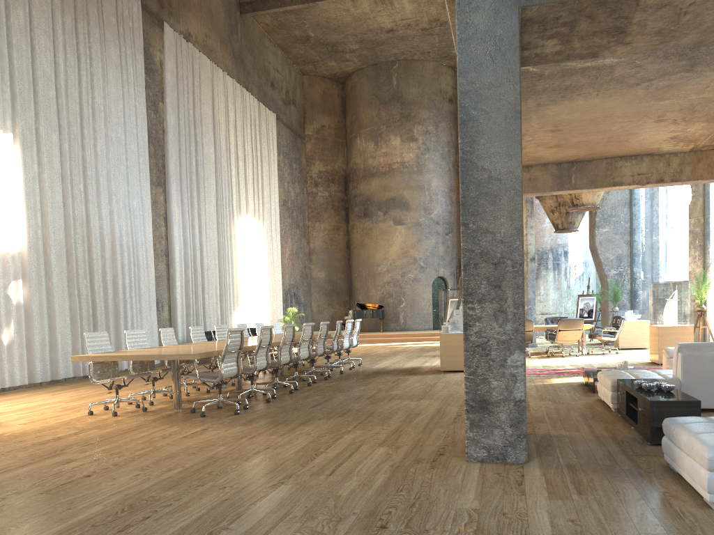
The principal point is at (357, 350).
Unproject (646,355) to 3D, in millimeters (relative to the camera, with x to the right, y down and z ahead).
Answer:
(6419, 119, 13609)

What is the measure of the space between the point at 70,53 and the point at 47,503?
11.3 metres

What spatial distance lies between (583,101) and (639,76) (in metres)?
0.90

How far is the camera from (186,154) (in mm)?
16384

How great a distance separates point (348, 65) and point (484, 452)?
81.1ft

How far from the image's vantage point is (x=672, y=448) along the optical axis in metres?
4.05

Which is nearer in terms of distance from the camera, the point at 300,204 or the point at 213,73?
the point at 213,73

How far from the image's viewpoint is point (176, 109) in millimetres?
15948

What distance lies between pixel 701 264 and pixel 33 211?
48.3 ft

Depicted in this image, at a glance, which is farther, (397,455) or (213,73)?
(213,73)

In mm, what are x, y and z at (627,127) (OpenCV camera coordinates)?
(4139, -3411, 9388)

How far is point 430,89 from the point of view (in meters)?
25.6

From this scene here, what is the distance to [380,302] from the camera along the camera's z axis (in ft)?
86.3

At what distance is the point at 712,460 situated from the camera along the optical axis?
3328mm

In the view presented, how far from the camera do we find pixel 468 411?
4593 mm

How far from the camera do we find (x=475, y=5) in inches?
173

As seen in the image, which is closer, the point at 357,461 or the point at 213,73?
the point at 357,461

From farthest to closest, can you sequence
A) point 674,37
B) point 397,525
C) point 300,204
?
point 300,204 → point 674,37 → point 397,525

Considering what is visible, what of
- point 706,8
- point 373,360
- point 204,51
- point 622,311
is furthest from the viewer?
point 622,311

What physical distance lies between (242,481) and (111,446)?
1.98 m

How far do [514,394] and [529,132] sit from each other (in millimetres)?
6344

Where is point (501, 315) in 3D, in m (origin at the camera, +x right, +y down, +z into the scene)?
(1.06, -0.25, 4.49)

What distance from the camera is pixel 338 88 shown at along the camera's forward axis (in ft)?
90.2
